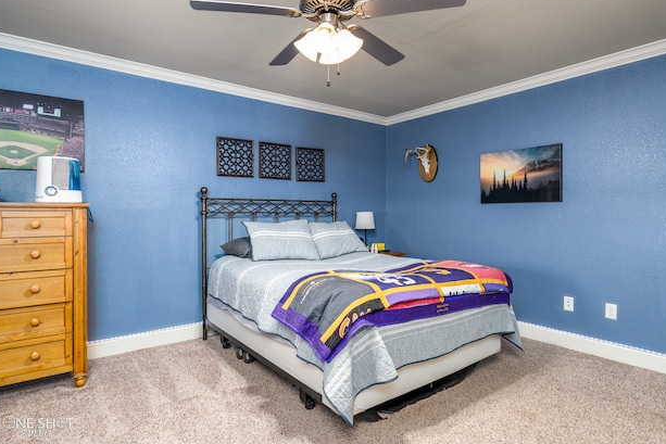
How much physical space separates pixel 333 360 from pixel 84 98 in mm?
2828

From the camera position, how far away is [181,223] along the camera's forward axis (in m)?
3.44

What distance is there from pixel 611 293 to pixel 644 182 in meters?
0.91

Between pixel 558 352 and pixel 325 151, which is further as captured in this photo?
pixel 325 151

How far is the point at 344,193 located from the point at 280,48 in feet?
6.86

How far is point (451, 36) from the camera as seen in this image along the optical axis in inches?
105

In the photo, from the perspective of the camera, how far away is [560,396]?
2380mm

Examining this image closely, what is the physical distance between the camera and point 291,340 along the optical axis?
7.14 ft

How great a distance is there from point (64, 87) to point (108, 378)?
2229mm

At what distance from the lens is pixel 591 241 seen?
10.3ft

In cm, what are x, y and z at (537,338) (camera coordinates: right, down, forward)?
(191, 109, 349)

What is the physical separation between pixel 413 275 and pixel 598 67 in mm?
2424

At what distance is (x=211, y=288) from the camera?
11.0ft

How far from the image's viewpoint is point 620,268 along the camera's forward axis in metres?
2.99

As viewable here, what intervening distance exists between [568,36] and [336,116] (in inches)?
97.7

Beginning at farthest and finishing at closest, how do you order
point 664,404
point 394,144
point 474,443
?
point 394,144 → point 664,404 → point 474,443

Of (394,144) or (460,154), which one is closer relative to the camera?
(460,154)

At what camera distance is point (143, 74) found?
3.23 meters

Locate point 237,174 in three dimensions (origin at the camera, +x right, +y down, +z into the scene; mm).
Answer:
(-964, -481, 3761)

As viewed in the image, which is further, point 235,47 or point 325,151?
point 325,151

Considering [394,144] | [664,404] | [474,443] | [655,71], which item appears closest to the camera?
[474,443]

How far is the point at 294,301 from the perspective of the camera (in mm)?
2175

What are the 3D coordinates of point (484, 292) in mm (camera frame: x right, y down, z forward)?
(1033, 483, 2550)
